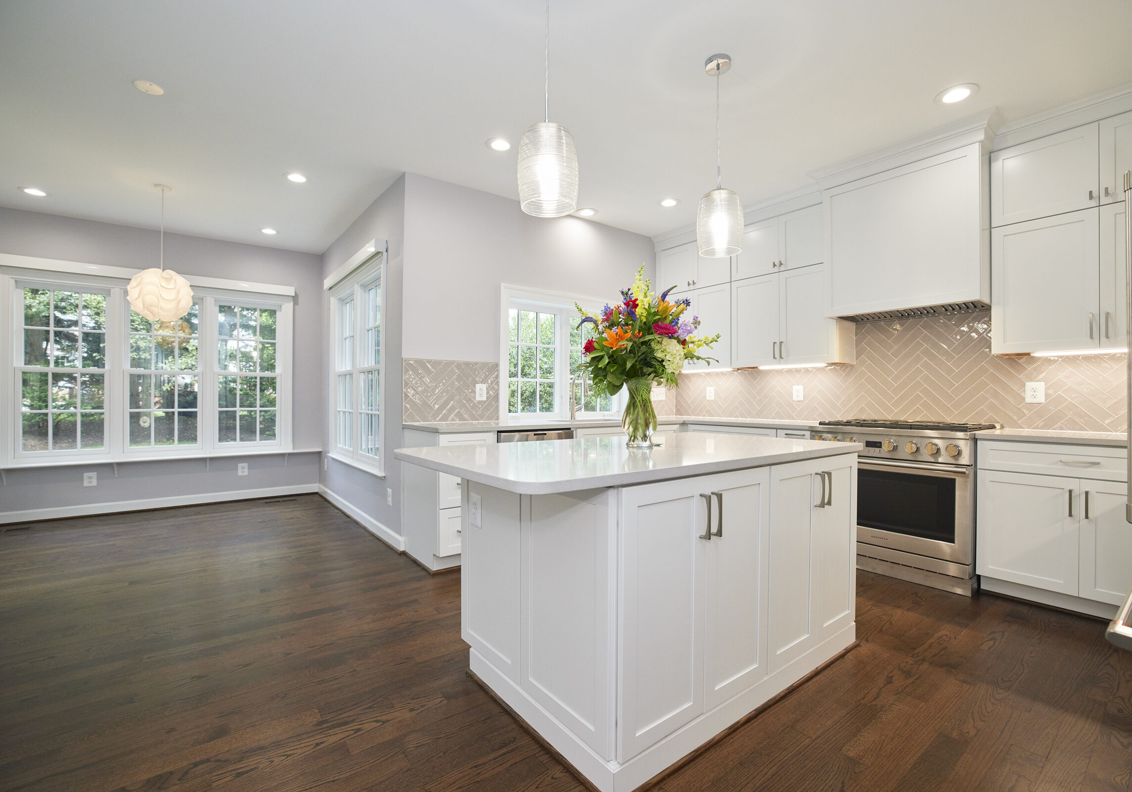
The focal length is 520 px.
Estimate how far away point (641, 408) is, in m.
2.090
